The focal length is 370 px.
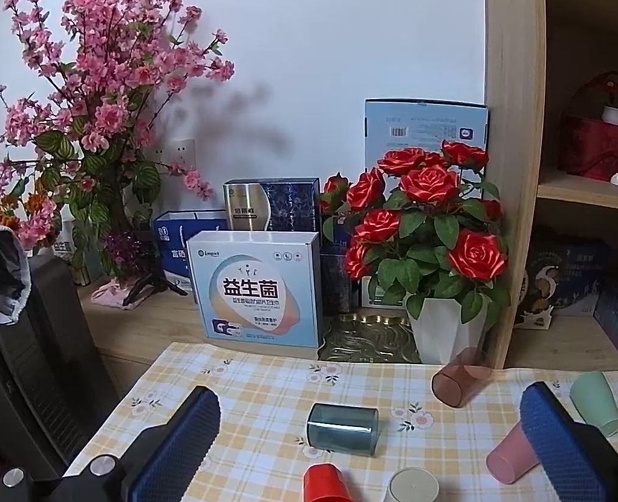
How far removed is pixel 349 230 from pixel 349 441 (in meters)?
0.411

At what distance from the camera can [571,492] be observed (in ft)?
0.195

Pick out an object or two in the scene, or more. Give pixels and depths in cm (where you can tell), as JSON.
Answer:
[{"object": "grey-blue cup", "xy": [343, 429], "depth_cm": 45.4}, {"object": "beige cup", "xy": [410, 501], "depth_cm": 29.4}, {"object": "red cup", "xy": [328, 495]}, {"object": "dark chair", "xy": [26, 338]}]

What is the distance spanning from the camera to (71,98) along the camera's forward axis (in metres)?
0.729

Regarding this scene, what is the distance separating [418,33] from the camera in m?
0.746

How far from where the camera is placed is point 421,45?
2.481 ft

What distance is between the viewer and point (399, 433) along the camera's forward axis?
499mm

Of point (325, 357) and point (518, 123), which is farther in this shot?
point (325, 357)

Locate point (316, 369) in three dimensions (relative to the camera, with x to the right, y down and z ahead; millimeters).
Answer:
(11, 218, 668)

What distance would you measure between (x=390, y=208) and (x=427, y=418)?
33.1cm

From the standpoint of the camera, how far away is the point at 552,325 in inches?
29.87

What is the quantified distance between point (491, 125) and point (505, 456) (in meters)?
0.641

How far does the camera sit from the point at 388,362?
70.8cm

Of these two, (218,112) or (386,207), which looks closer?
(386,207)

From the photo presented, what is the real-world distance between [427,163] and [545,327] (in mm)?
548

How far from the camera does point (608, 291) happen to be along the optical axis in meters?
0.701

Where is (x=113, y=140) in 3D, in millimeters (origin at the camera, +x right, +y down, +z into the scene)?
(-523, -294, 859)

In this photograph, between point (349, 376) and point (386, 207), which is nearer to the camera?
point (386, 207)
